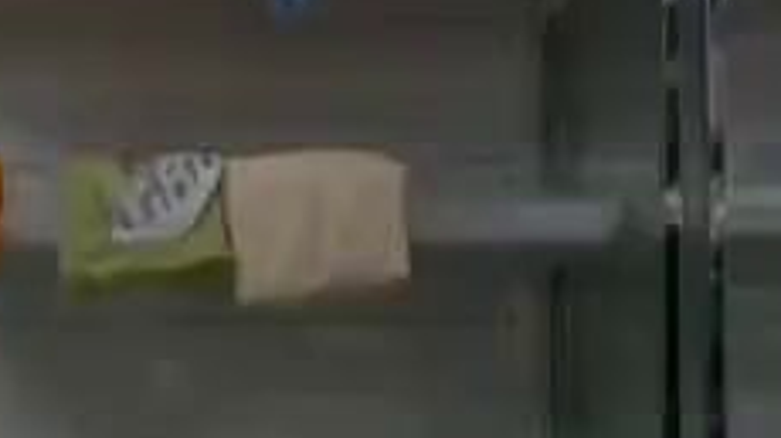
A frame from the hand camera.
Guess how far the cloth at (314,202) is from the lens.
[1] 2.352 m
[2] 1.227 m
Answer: [2] 1.227 m
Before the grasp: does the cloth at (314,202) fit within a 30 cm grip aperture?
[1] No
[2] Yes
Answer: [2] Yes
